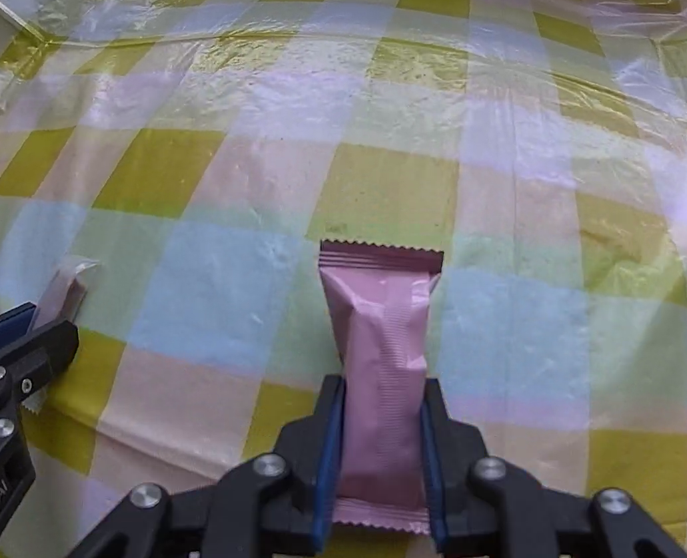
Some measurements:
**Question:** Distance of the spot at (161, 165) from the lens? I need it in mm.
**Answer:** approximately 182 mm

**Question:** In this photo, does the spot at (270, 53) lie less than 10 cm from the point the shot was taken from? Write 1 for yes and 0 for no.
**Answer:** 0

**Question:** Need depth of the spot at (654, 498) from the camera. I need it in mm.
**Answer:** approximately 101 mm

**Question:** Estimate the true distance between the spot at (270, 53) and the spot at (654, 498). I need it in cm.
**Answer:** approximately 30.1 cm

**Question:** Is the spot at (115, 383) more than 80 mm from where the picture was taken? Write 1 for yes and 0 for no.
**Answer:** 1

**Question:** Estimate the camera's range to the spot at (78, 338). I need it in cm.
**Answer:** approximately 13.9 cm

